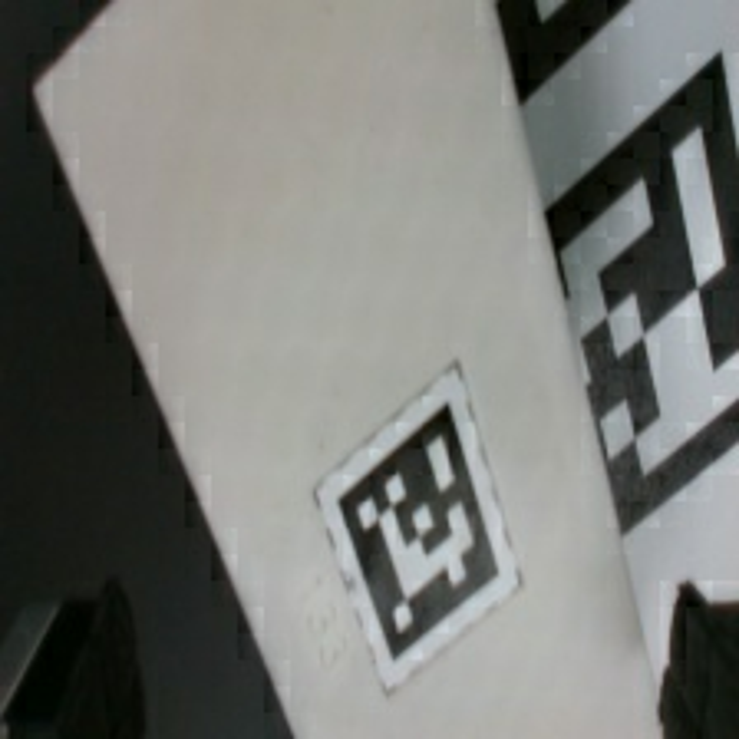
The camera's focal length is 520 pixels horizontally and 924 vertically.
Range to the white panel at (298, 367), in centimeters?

roughly 7.8 centimeters

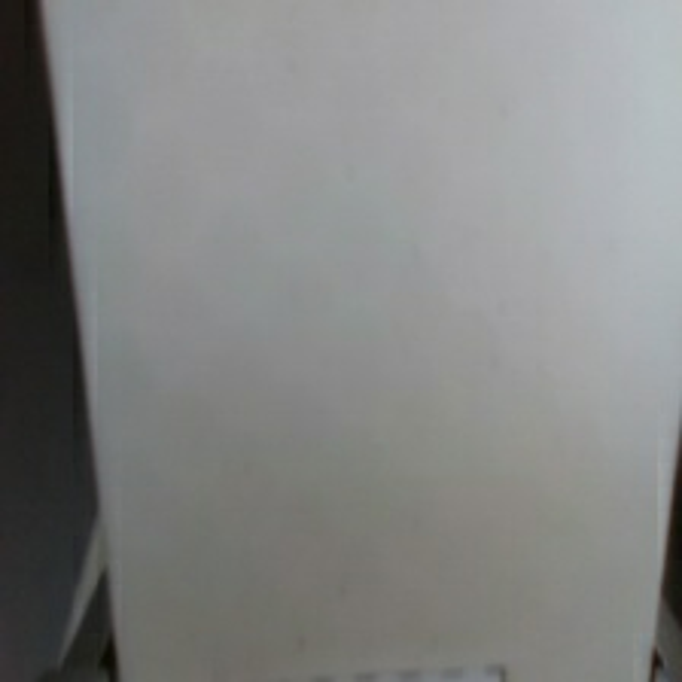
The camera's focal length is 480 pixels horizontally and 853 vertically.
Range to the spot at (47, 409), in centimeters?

roughly 20.5 centimeters

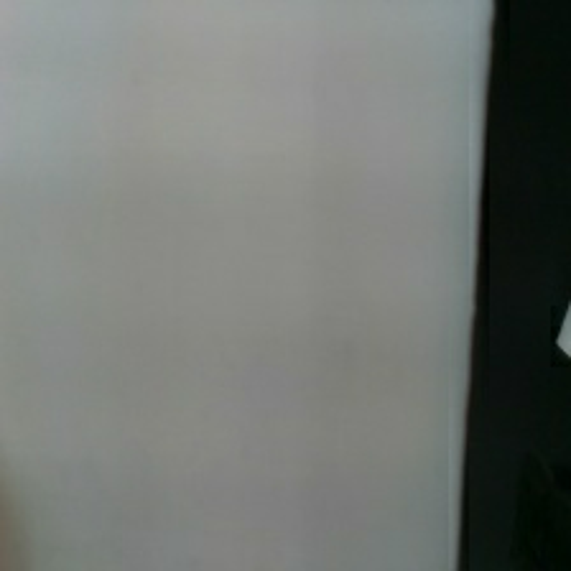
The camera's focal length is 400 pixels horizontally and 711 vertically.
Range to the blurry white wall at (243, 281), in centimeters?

roughly 18.4 centimeters

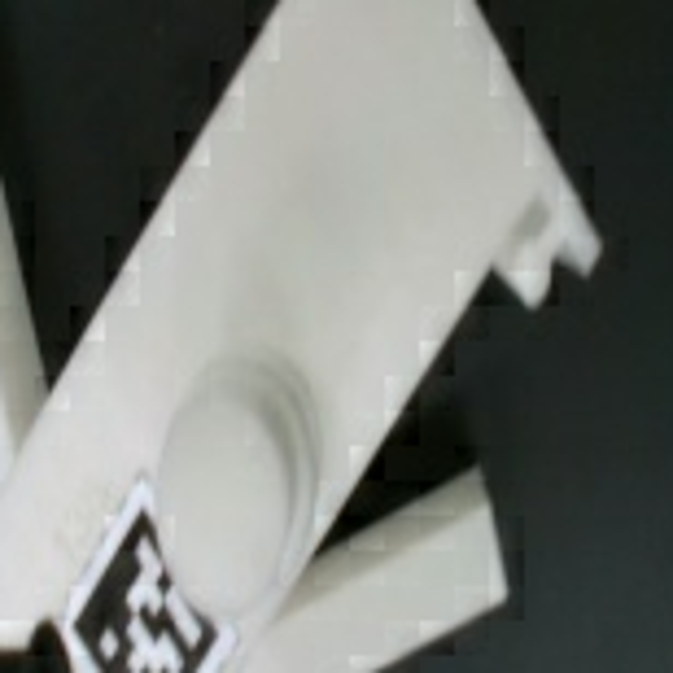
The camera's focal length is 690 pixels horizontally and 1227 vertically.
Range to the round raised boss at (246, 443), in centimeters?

roughly 10.5 centimeters

